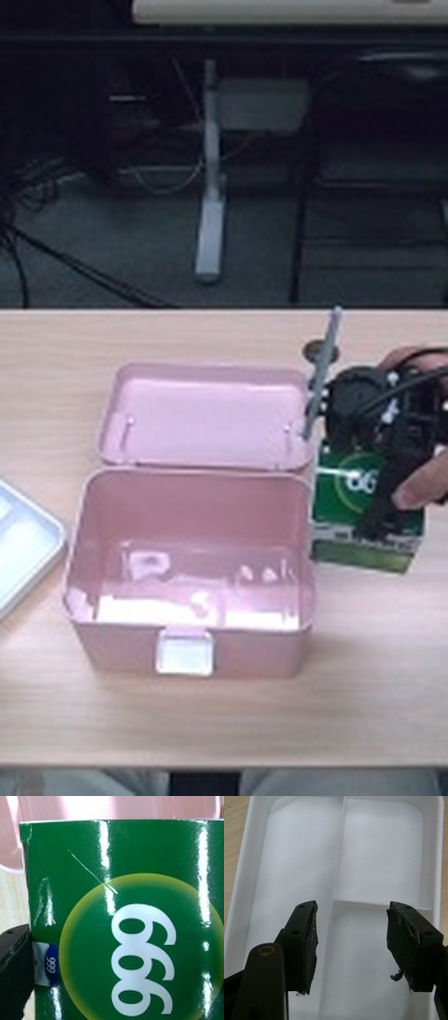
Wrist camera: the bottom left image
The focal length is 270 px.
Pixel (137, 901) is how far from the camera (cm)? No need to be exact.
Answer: The camera is 7 cm from pixel (137, 901).
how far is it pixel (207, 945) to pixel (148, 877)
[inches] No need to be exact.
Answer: Roughly 1 in.
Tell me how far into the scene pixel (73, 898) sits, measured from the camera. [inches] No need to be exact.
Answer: About 3 in.
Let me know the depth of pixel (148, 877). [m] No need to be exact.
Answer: Looks like 0.07 m.
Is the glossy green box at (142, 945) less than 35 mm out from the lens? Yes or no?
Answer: No.
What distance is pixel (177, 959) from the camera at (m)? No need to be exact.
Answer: 0.07 m from the camera.
